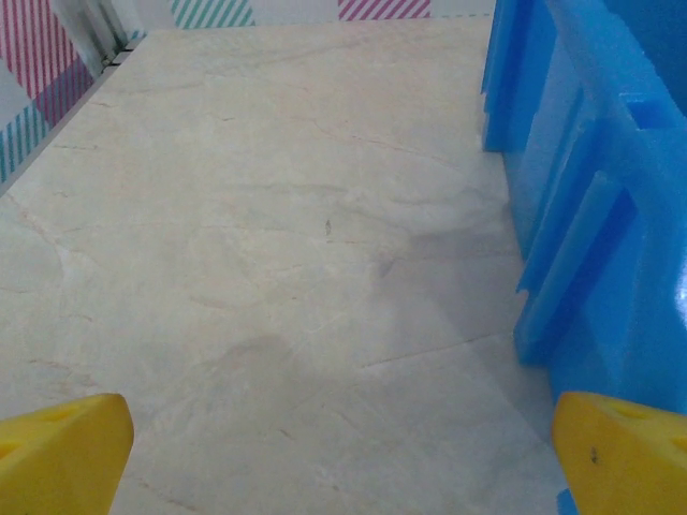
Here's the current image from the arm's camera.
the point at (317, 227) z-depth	23 cm
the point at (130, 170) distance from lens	28 cm
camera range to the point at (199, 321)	20 cm
